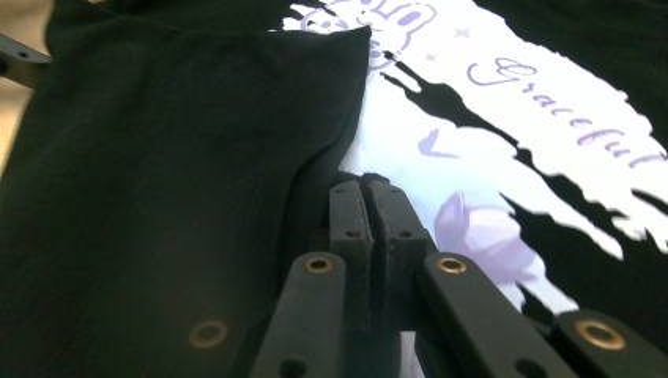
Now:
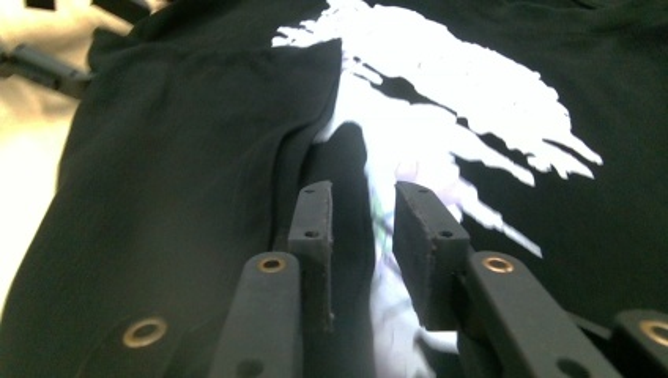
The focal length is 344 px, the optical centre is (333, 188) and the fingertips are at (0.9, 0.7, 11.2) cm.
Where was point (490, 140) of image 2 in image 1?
[562, 186]
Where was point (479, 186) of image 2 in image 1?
[547, 258]
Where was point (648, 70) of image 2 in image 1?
out of view
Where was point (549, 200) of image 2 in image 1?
[644, 285]
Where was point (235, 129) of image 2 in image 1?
[230, 145]
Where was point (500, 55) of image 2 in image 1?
[574, 65]
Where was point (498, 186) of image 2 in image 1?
[573, 258]
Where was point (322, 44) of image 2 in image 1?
[346, 32]
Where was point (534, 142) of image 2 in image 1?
[621, 194]
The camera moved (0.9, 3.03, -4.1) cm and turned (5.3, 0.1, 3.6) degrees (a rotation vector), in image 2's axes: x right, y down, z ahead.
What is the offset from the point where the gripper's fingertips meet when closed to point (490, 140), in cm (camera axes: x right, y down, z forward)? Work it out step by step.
Match in image 1: (562, 186)
Lens distortion: small
With the camera's turn undone = (562, 186) rotated by (-5.3, -0.1, -3.6) degrees = (562, 203)
Disparity in x = 562 - 490 = 72 px
Pixels from centre = 562 - 333 = 229 px
Depth = (focal length × move right - pixels from centre × move ahead) / disparity = (344 × 0.9 - 229 × (-4.1)) / 72 = (309.6 - (-938.9)) / 72 = 1248.5 / 72 = 17.3 cm
Right of the camera = (x - centre x) × depth / focal length = (490 - 333) × 17.3 / 344 = 7.9 cm
Down from the camera = (y - centre y) × depth / focal length = (140 - 188) × 17.3 / 344 = -2.4 cm
Offset = (right, down, depth) - fingertips = (7.9, -2.4, 17.3) - (0.9, 0.7, 11.2) = (7.0, -3.1, 6.1) cm
Between the fingers? no
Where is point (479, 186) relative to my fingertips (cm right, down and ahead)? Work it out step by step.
Match in image 1: (547, 258)
Lens distortion: small
With the camera's turn undone = (547, 258) rotated by (-5.3, -0.1, -3.6) degrees = (556, 278)
Disparity in y = 278 - 186 = 92 px
Pixels from centre = 278 - 188 = 90 px
Depth = (focal length × move down - pixels from centre × move ahead) / disparity = (344 × 3.03 - 90 × (-4.1)) / 92 = (1042.32 - (-369)) / 92 = 1411.32 / 92 = 15.3 cm
Right of the camera = (x - centre x) × depth / focal length = (479 - 333) × 15.3 / 344 = 6.5 cm
Down from the camera = (y - centre y) × depth / focal length = (186 - 188) × 15.3 / 344 = -0.1 cm
Offset = (right, down, depth) - fingertips = (6.5, -0.1, 15.3) - (0.9, 0.7, 11.2) = (5.6, -0.8, 4.1) cm
Between the fingers? no
